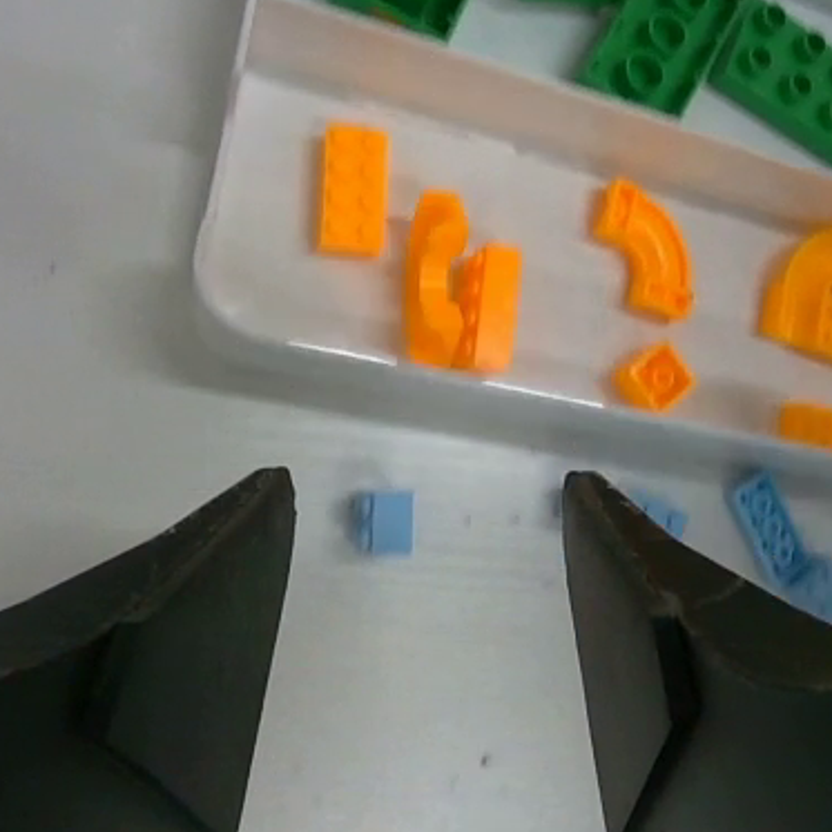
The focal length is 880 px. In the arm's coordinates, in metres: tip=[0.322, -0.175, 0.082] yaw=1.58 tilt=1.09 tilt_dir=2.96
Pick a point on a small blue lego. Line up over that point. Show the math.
Small blue lego: pixel (382, 509)
Going straight down, the gripper lands at: (357, 505)
Gap right in the picture ≈ 0.006 m
Gap up in the picture ≈ -0.001 m
Picture right, in the arm's axes = (cos(yaw), sin(yaw)) = (cos(1.58), sin(1.58)) = (-0.009, 1.000)
Picture up, in the arm's axes = (-sin(yaw), cos(yaw)) = (-1.000, -0.009)
Move = gap right × picture right + gap up × picture up = 0.006 × (-0.009, 1.000) + (-0.001) × (-1.000, -0.009) = (0.001, 0.006) m
Target = tip + move = (0.322, -0.175) + (0.001, 0.006) = (0.323, -0.169) m
Length of the move = √(0.001² + 0.006²) = 0.006 m
Lined up to begin with (within 0.02 m)? 0.006 < 0.02, so yes
